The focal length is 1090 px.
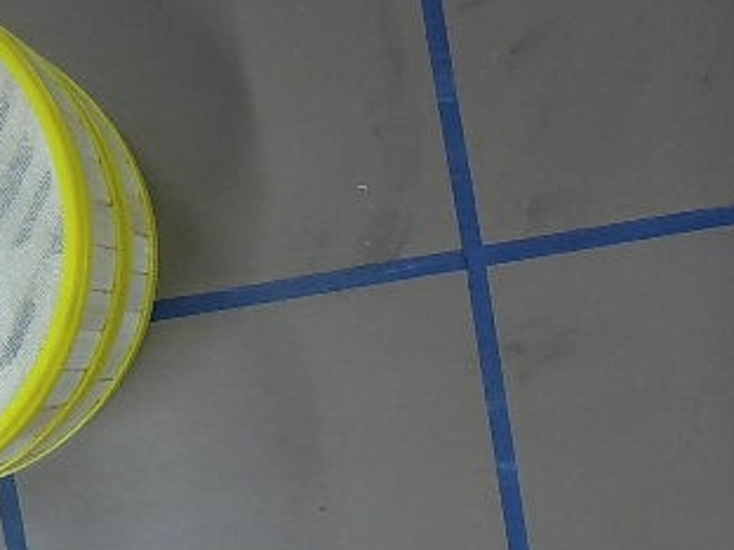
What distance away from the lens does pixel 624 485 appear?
0.520 metres

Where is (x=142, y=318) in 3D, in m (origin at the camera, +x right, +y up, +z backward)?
(-0.105, -0.021, -0.512)

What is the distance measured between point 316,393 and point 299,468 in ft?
0.124

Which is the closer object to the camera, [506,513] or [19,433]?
[19,433]

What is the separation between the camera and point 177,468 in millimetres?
528

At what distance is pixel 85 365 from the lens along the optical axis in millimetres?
446

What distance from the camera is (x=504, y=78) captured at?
1.727 ft

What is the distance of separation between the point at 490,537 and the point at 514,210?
0.160 m

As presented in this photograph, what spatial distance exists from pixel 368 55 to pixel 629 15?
0.125 m

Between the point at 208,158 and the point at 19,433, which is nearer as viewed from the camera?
the point at 19,433

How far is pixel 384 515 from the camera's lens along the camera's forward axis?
524 mm

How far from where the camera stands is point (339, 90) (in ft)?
1.736

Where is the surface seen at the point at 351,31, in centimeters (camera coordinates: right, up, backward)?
(-0.7, 11.5, -52.9)

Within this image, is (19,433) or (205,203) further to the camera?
(205,203)

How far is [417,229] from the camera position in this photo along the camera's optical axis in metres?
0.527

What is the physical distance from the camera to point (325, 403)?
526 millimetres

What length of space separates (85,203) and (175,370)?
0.136 m

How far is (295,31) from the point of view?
0.530 meters

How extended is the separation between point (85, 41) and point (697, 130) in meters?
0.295

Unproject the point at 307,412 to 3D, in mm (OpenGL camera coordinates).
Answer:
(-29, -67, -527)

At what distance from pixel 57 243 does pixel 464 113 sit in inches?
7.89
